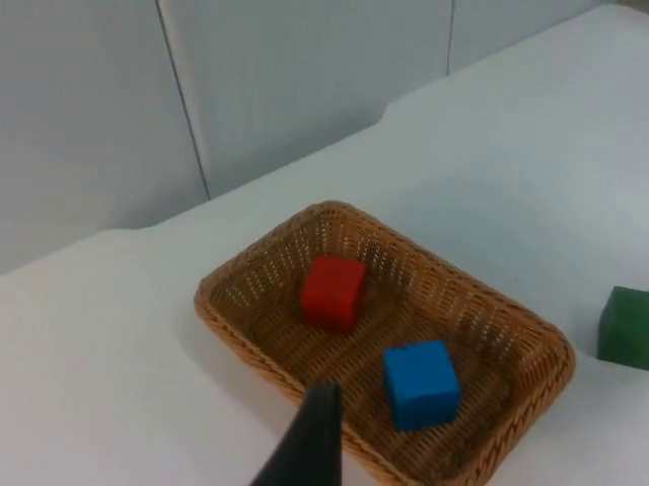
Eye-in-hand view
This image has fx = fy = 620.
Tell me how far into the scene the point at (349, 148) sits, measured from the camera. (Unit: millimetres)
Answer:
Somewhere near 810 millimetres.
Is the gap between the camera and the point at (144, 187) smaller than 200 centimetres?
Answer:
yes
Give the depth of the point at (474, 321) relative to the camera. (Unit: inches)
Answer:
Looks like 22 inches.
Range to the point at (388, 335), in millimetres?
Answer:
585 millimetres or so.
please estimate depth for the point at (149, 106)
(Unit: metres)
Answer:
It's roughly 0.67 metres from the lens.
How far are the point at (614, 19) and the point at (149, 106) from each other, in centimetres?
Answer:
That's roughly 78 centimetres.
